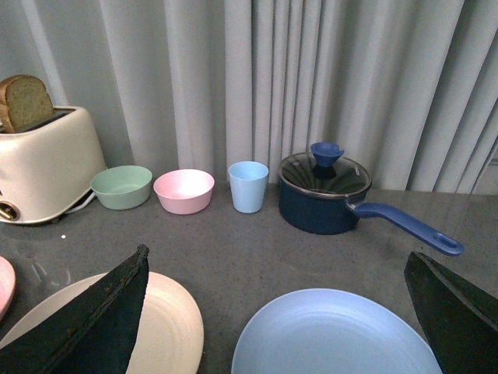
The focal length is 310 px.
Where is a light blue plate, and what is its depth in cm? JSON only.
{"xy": [313, 330], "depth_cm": 37.7}
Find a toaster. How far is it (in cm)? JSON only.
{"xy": [50, 161], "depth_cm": 52.8}
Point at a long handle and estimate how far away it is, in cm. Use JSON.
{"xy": [429, 235], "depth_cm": 41.5}
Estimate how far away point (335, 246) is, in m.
0.52
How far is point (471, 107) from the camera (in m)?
0.57
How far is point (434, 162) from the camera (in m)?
0.64
